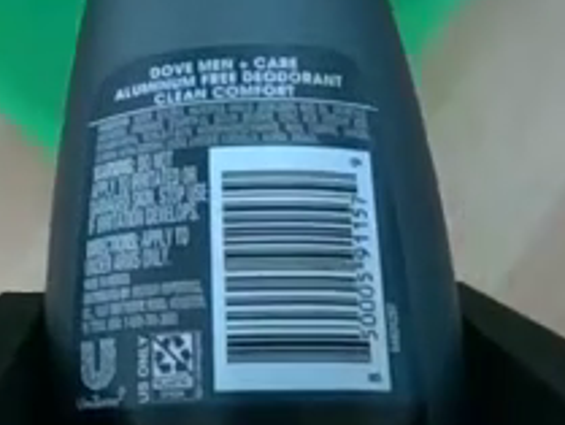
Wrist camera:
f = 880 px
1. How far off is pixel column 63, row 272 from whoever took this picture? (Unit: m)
0.087 meters.
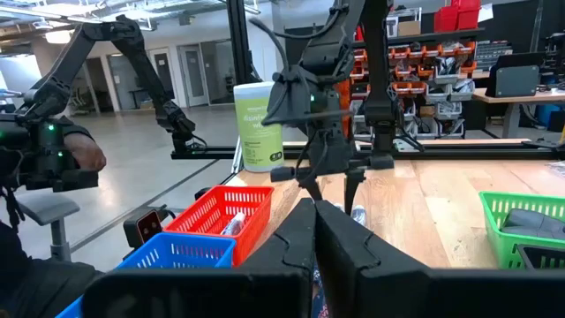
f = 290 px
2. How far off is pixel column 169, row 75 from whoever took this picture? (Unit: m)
4.863 meters.
